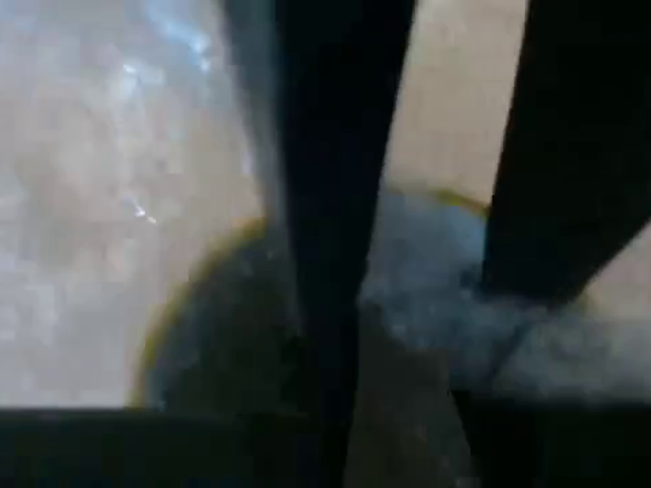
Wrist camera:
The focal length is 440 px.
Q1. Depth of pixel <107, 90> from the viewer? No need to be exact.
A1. 18 centimeters

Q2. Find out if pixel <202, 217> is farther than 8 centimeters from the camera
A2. Yes

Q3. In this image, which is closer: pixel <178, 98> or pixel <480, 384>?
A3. Pixel <480, 384>

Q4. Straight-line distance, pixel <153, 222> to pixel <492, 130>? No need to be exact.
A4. 14 centimeters

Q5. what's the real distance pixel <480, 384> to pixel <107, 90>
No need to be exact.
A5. 17 centimeters

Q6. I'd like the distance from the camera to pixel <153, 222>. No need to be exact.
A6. 17 centimeters

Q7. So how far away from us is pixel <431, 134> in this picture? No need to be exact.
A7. 18 centimeters

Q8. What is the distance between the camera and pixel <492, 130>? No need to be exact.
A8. 18 centimeters

